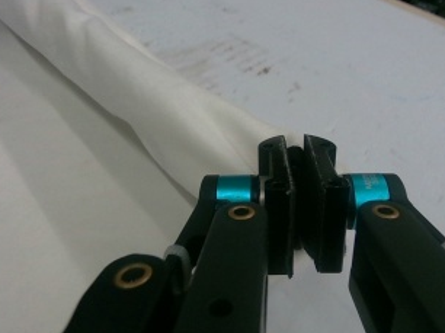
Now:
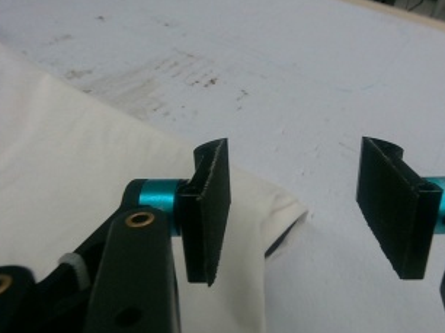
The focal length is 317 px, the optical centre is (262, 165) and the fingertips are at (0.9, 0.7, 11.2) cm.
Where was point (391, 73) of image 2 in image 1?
out of view
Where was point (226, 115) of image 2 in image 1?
[276, 105]
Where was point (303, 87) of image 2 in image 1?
[357, 90]
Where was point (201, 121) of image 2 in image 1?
[251, 107]
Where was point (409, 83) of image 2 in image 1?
out of view
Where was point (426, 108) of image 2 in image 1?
out of view
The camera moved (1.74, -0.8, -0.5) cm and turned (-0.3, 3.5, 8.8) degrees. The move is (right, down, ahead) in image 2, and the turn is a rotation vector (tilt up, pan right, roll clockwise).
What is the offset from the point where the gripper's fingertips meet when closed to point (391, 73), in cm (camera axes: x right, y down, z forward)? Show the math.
In image 1: out of view, so can't triangulate
Depth ≈ 30.7 cm
Right of the camera = (x − centre x) × depth / focal length = (391 − 262) × 30.7 / 317 = 12.5 cm
Down from the camera = (y − centre y) × depth / focal length = (73 − 165) × 30.7 / 317 = -8.9 cm
Offset = (right, down, depth) − fingertips = (12.5, -8.9, 30.7) − (0.9, 0.7, 11.2) = (11.6, -9.6, 19.5) cm
Is that point where the fingertips would close? no
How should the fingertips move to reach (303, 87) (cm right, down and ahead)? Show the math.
In image 1: (357, 90)
Lens distortion: small
With the camera's turn undone = (357, 90) rotated by (0.3, -3.5, -8.8) degrees = (324, 77)
Parallax in x = 324 − 303 = 21 px
Pixels from centre = 324 − 262 = 62 px
Depth = (focal length × move right − pixels from centre × move ahead) / parallax = (317 × 1.74 − 62 × (-0.5)) / 21 = (551.58 − (-31)) / 21 = 582.58 / 21 = 27.7 cm
Right of the camera = (x − centre x) × depth / focal length = (303 − 262) × 27.7 / 317 = 3.6 cm
Down from the camera = (y − centre y) × depth / focal length = (87 − 165) × 27.7 / 317 = -6.8 cm
Offset = (right, down, depth) − fingertips = (3.6, -6.8, 27.7) − (0.9, 0.7, 11.2) = (2.7, -7.5, 16.5) cm
Is that point where the fingertips would close? no
